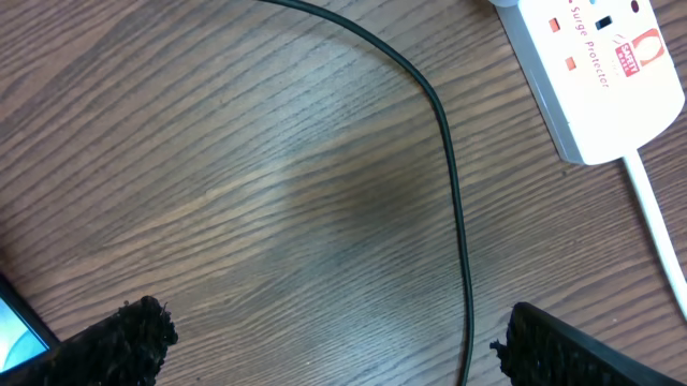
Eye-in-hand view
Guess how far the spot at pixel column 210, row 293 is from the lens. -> 9.6 inches
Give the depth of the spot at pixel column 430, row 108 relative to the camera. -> 8.5 inches
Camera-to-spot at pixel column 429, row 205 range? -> 9.0 inches
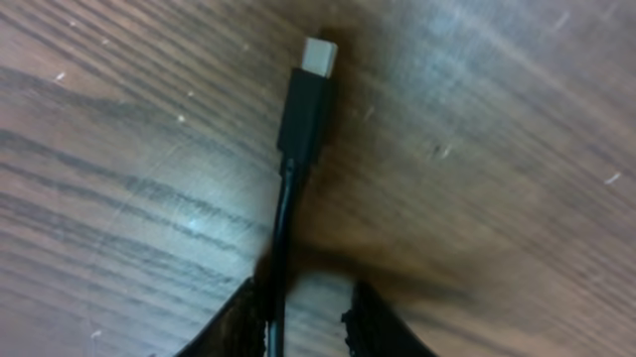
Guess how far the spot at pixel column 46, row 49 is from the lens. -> 3.3 inches
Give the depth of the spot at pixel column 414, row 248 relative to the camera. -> 3.7 inches
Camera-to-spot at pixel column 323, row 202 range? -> 3.6 inches
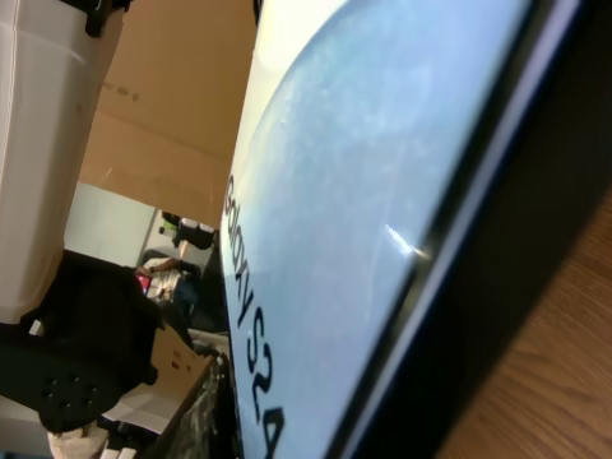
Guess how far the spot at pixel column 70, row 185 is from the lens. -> 8.2 inches
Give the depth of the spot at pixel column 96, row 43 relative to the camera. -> 6.5 inches
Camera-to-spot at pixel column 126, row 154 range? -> 33.6 inches
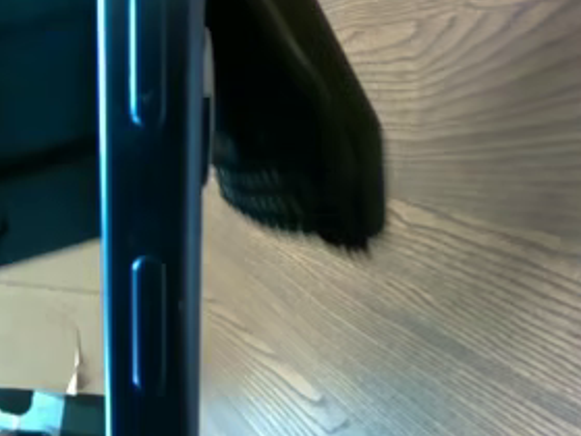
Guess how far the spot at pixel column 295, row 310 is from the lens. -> 23.3 inches
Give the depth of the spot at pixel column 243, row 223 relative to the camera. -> 28.3 inches
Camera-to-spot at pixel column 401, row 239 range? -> 18.6 inches
